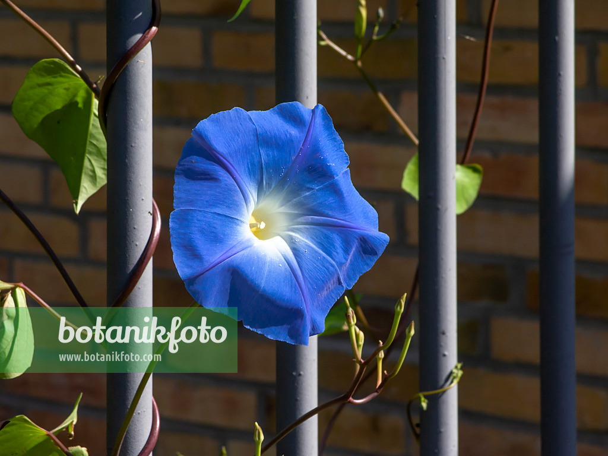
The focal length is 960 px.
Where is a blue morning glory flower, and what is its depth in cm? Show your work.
Location: (270, 219)
Edges: (243, 110), (303, 344)
Size in the image = √((303 − 243)² + (344 − 110)²) = 242 px
Actual size ≈ 7.9 cm
Distance = focal length × actual size / size in the image = 960 × 7.9 / 242 = 31.3 cm
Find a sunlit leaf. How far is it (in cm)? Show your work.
Location: (65, 125)
Edges: (36, 63), (94, 192)
Size in the image = √((94 − 36)² + (192 − 63)²) = 141 px
Actual size ≈ 5.6 cm
Distance = focal length × actual size / size in the image = 960 × 5.6 / 141 = 38.1 cm
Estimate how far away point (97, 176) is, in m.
0.39
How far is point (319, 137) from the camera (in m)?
0.33
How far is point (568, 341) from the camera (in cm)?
39.6
